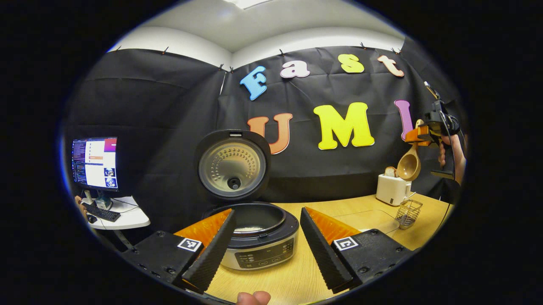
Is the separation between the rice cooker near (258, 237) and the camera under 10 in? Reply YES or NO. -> YES
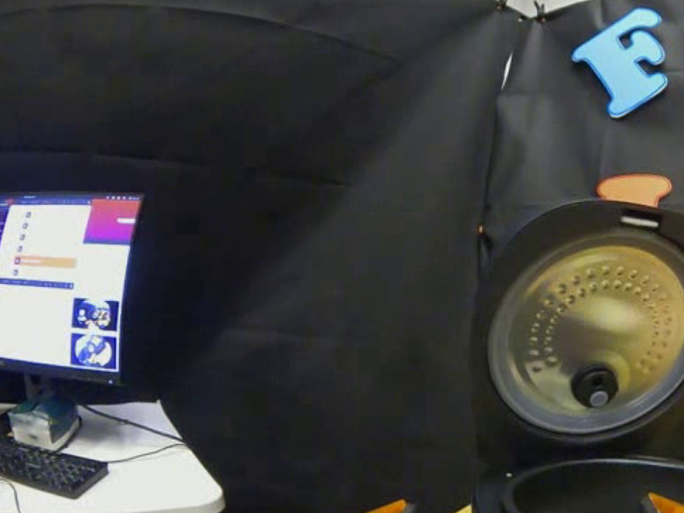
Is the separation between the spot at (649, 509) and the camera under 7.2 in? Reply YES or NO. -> YES
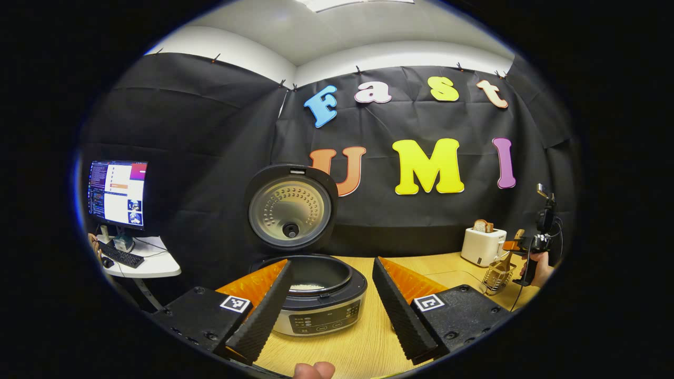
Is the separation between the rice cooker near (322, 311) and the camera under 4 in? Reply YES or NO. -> NO
